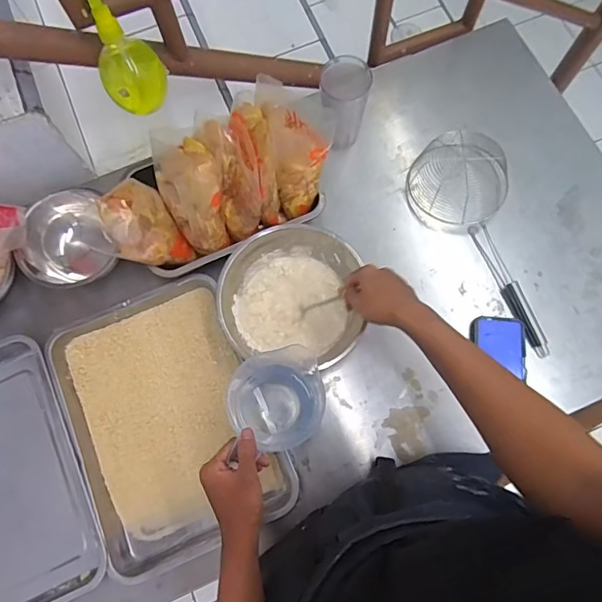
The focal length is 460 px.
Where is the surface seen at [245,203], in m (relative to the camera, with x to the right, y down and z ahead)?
(-0.085, -0.151, 0.712)

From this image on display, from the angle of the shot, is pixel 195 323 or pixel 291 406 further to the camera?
pixel 195 323

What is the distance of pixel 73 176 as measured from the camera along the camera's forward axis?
774mm

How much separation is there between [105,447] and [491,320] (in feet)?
2.101

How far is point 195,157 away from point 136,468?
481 mm

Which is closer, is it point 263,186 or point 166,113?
point 263,186

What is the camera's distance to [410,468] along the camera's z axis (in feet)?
1.838

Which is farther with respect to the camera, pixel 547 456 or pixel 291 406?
pixel 291 406

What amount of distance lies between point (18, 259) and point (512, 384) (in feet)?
2.391

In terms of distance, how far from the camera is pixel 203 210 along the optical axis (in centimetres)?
69.7

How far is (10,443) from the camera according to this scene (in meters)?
0.740

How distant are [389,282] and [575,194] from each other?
451mm

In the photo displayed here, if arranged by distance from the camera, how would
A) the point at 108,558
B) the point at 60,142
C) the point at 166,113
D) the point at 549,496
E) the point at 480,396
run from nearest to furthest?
the point at 549,496
the point at 480,396
the point at 108,558
the point at 60,142
the point at 166,113

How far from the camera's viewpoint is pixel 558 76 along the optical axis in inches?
47.82

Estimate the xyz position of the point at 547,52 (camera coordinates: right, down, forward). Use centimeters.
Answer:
(62.5, -63.0, 116.7)

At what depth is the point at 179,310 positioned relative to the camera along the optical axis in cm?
75.6

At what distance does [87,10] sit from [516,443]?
29.12 inches

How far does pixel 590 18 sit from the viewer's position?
1.139 meters

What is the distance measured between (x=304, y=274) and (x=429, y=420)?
309mm

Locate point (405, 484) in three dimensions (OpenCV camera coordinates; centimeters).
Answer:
(11.6, 20.4, 51.3)

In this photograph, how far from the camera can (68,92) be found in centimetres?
89.3

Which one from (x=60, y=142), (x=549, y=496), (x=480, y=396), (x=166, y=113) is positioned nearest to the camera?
(x=549, y=496)

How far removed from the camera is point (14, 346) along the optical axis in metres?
0.756
